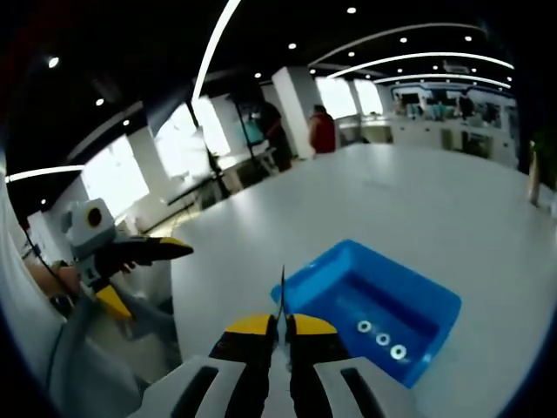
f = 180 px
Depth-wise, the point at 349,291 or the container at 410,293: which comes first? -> Of the point at 349,291 and the container at 410,293, the camera is closer to the container at 410,293.
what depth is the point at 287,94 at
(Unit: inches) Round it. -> The estimated depth of the point at 287,94 from the camera is 124 in.
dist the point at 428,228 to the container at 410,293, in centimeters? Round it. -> Going straight from the point at 428,228 to the container at 410,293 covers 18 cm.
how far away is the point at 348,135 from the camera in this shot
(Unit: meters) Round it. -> The estimated depth of the point at 348,135 from the camera is 1.47 m.
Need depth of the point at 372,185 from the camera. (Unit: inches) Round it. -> Along the camera's viewing axis, the point at 372,185 is 18 in out.
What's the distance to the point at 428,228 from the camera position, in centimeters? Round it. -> From the lens, the point at 428,228 is about 26 cm away.
